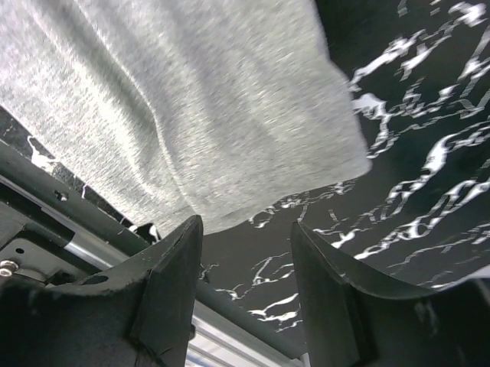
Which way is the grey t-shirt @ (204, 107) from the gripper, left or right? For the grey t-shirt @ (204, 107), it's left.
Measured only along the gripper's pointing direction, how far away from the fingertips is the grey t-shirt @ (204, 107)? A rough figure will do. Around 8 cm to go.
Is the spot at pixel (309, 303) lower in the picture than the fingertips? Yes.
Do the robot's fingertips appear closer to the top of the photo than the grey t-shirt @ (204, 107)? No.
